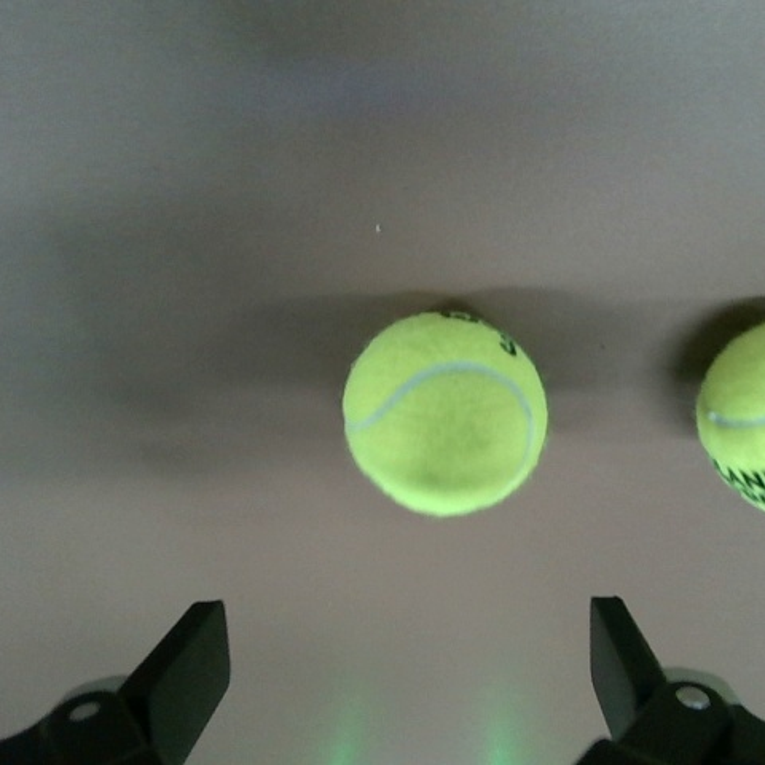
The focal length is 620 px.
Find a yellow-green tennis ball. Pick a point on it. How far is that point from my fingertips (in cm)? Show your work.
Where the fingertips would meet: at (409, 609), depth ~ 16.4 cm
Yellow-green tennis ball: at (443, 397), depth ~ 17.6 cm
Forward = object depth - fingertip depth = 17.6 - 16.4 = 1.2 cm
Right of the fingertips ~ 0.9 cm
Down from the fingertips ~ -5.6 cm
Distance = sqrt(forward**2 + right**2 + down**2) = sqrt(1.2**2 + 0.9**2 + (-5.6)**2) = 5.8 cm
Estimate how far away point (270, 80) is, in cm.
17.5
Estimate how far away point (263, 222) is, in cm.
20.1
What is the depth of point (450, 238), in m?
0.202
